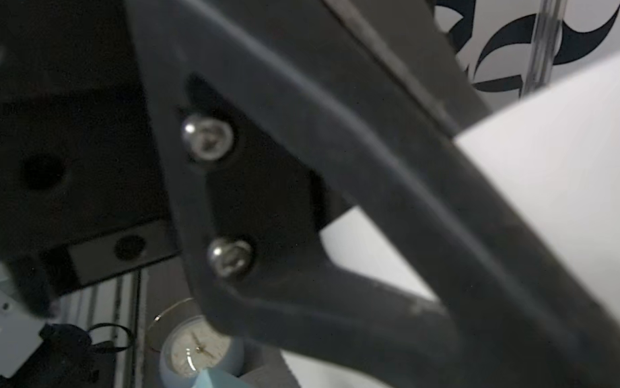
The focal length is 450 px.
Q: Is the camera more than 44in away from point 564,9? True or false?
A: false
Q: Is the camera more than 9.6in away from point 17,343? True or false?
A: true
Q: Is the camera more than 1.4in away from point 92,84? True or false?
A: true
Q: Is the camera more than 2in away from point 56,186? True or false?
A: true
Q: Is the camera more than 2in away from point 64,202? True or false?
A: true
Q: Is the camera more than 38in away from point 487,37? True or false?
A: false
